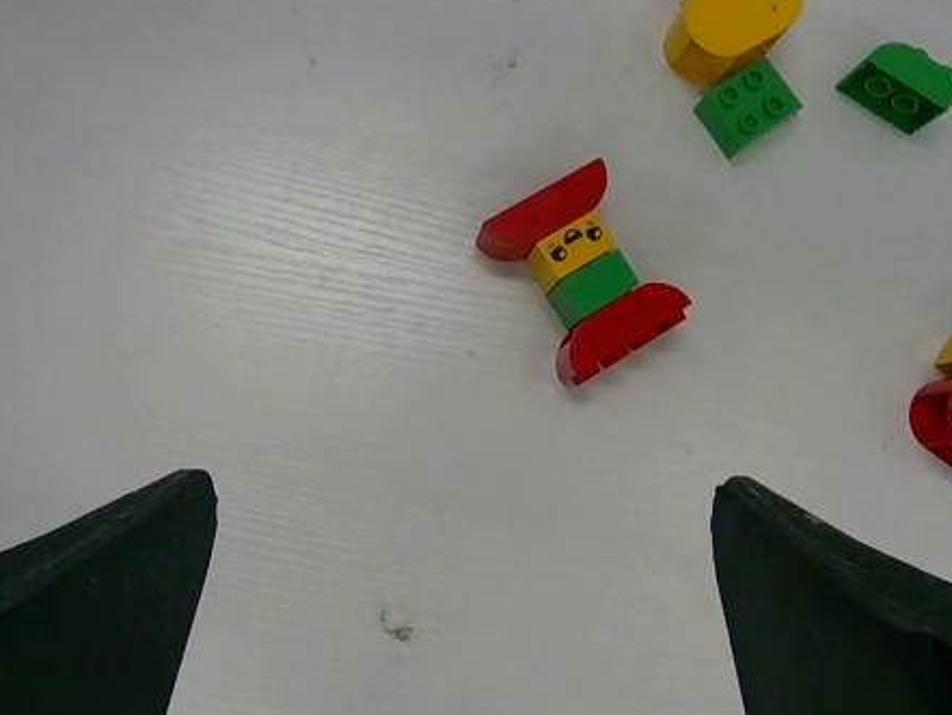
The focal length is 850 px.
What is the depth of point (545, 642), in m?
0.382
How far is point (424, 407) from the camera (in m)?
0.388
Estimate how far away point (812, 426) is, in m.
0.409
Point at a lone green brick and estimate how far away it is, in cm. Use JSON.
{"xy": [901, 87], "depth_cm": 41.2}
